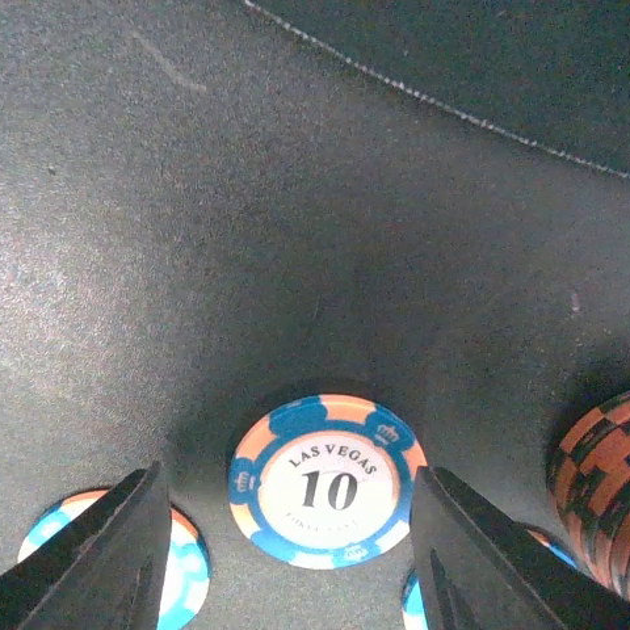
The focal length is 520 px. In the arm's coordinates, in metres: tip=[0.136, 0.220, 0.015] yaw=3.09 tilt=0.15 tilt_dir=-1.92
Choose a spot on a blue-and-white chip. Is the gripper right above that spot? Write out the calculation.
Blue-and-white chip: pixel (323, 469)
Spot straight below the gripper: (289, 478)
Offset right in the picture ≈ 0.007 m
Offset up in the picture ≈ 0.001 m
Picture right, in the arm's axes = (cos(yaw), sin(yaw)) = (cos(3.09), sin(3.09)) = (-0.999, 0.052)
Picture up, in the arm's axes = (-sin(yaw), cos(yaw)) = (-0.052, -0.999)
Move = offset right * picture right + offset up * picture up = 0.007 * (-0.999, 0.052) + 0.001 * (-0.052, -0.999) = (-0.007, -0.001) m
New position = tip + move = (0.136, 0.220) + (-0.007, -0.001) = (0.129, 0.219) m
Length of the move = sqrt((-0.007)^2 + (-0.001)^2) = 0.007 m
Lined up (within 0.02 m)? 0.007 < 0.02, so yes
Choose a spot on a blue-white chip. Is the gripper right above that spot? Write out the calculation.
Blue-white chip: pixel (189, 565)
Spot straight below the gripper: (289, 478)
Offset right in the picture ≈ -0.021 m
Offset up in the picture ≈ -0.021 m
Picture right, in the arm's axes = (cos(yaw), sin(yaw)) = (cos(3.09), sin(3.09)) = (-0.999, 0.052)
Picture up, in the arm's axes = (-sin(yaw), cos(yaw)) = (-0.052, -0.999)
Move = offset right * picture right + offset up * picture up = -0.021 * (-0.999, 0.052) + (-0.021) * (-0.052, -0.999) = (0.022, 0.020) m
New position = tip + move = (0.136, 0.220) + (0.022, 0.020) = (0.158, 0.240) m
Length of the move = sqrt(0.022^2 + 0.020^2) = 0.030 m
Lined up (within 0.02 m)? 0.030 >= 0.02, so no
